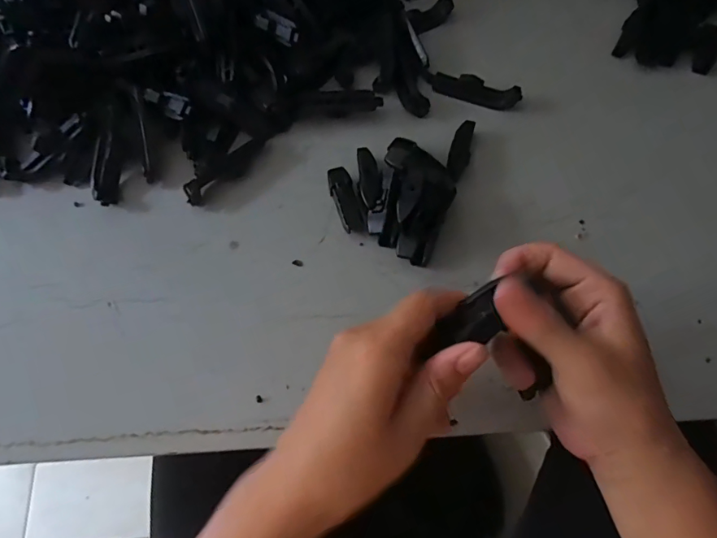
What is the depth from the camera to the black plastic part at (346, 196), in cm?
34.2
